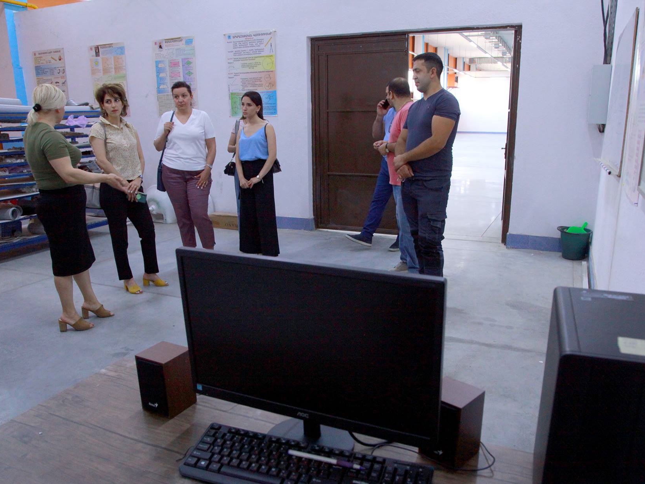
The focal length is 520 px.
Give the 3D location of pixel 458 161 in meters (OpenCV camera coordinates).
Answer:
(3.22, -1.91, 12.33)

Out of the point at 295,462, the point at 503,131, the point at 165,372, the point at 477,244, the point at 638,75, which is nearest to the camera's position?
the point at 295,462

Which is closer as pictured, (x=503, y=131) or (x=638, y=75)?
(x=638, y=75)

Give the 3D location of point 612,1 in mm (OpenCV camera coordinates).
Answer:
(2043, -1691, 3653)

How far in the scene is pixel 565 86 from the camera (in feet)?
13.8

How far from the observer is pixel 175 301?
11.5 ft

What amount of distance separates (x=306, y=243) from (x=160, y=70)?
106 inches

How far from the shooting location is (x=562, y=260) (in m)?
4.25

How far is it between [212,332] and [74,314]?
2330 millimetres

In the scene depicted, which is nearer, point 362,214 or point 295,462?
point 295,462

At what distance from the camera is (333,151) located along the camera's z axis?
5320mm

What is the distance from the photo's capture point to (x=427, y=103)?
9.52 feet

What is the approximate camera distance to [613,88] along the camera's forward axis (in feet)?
11.0

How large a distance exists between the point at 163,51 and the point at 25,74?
7.63ft

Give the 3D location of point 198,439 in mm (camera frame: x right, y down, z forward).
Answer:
(-266, 422, 1115)

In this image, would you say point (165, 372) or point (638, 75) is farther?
point (638, 75)

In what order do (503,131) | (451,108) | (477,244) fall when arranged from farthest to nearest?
(503,131) → (477,244) → (451,108)

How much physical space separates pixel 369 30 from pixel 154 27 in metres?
2.53

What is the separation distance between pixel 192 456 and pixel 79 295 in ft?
10.3

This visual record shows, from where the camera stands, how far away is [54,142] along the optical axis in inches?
102

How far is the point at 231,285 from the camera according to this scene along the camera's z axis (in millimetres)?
1033

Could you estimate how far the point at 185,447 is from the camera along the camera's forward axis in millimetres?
1094

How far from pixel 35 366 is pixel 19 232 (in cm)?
290
